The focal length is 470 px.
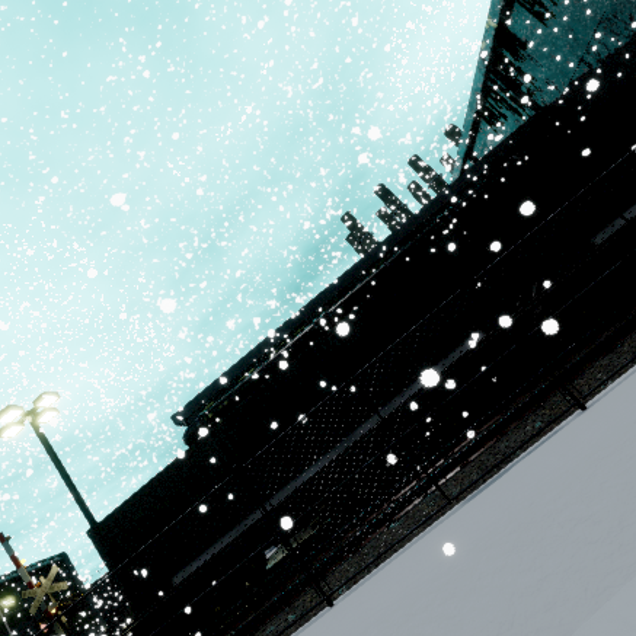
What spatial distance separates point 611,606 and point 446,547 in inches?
52.0

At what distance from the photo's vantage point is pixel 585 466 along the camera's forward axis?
407cm

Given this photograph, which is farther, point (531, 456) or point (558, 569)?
point (531, 456)

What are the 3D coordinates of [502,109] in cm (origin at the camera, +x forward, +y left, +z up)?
(3469, -1300, 1448)

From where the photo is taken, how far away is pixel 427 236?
29.3 metres

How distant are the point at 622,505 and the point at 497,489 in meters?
2.13

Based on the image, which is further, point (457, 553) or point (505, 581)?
point (457, 553)

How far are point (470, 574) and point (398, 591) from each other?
1067 mm

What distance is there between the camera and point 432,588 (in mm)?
3965

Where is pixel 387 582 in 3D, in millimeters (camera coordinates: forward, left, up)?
(5069, -783, -3015)

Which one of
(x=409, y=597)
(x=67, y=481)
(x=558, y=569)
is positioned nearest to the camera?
(x=558, y=569)

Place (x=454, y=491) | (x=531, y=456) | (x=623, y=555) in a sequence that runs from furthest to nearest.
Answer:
(x=454, y=491), (x=531, y=456), (x=623, y=555)

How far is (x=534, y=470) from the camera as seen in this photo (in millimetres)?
5064

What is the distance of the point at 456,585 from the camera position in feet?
12.4

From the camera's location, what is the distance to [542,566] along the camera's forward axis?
3380 mm

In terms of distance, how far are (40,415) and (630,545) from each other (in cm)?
1912

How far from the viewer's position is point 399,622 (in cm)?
386

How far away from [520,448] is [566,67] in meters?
28.9

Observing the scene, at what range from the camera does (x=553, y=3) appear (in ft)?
84.2

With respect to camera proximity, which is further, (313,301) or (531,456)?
(313,301)

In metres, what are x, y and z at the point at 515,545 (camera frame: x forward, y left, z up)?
(3.74, -1.62, -1.88)

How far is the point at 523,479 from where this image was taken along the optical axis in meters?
5.08

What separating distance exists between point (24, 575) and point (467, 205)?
96.1 feet
